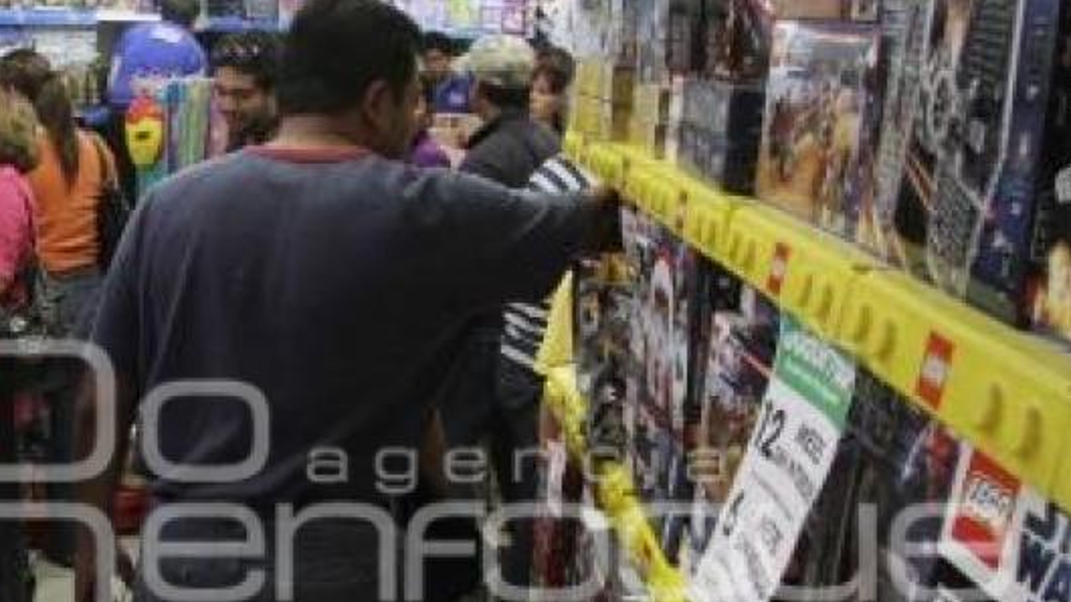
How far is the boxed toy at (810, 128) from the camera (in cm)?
125.6
